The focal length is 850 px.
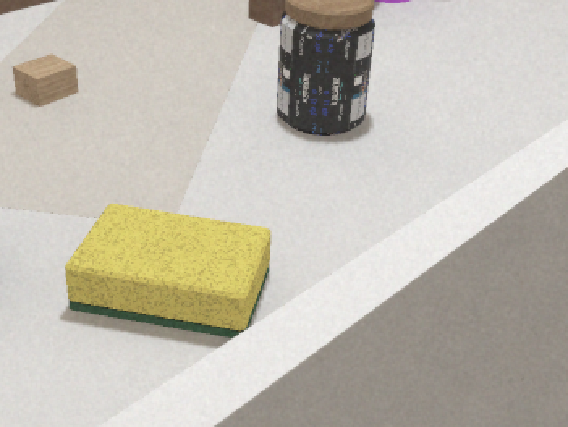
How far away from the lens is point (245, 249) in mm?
515

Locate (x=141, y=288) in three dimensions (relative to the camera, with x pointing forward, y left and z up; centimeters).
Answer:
(49.1, 8.1, -4.3)

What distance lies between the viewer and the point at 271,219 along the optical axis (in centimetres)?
60.2

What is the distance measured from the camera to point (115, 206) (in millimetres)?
547

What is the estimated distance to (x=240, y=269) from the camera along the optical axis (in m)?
0.499

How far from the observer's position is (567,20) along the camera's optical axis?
0.968 metres

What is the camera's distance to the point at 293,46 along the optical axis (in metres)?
0.668

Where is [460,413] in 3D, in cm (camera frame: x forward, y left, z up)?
(36.3, -7.5, -8.5)

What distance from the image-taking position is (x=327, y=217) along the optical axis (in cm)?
60.7

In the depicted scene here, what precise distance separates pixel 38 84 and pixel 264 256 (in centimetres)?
30.3

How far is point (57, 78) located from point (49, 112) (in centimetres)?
3.2

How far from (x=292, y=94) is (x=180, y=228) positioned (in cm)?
20.6

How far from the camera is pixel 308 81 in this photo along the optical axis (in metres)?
0.676
